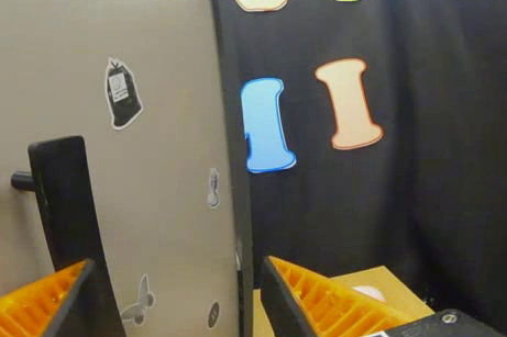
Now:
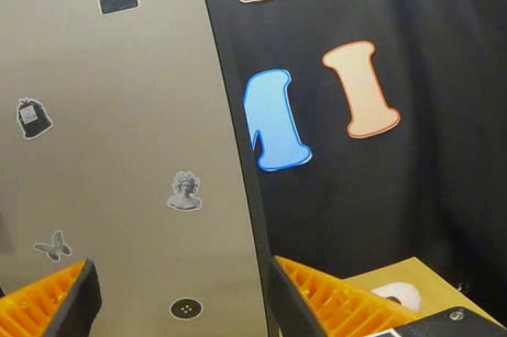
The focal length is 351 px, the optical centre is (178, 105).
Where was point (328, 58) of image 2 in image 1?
[320, 72]
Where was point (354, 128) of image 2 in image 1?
[338, 140]
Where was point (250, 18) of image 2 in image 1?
[251, 26]
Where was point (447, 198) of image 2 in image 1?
[419, 213]
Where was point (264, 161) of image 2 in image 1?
[251, 164]
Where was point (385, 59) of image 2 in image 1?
[374, 78]
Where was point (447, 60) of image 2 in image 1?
[433, 84]
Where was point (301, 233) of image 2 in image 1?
[277, 236]
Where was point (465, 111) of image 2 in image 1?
[445, 133]
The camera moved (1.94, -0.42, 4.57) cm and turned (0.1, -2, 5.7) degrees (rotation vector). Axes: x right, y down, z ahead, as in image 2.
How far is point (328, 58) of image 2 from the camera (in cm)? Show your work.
Match in image 1: (320, 72)
Lens distortion: too large to triangulate
Depth ≈ 86.9 cm
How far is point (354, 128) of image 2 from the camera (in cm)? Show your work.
Match in image 1: (338, 140)
Lens distortion: too large to triangulate
Depth ≈ 82.4 cm
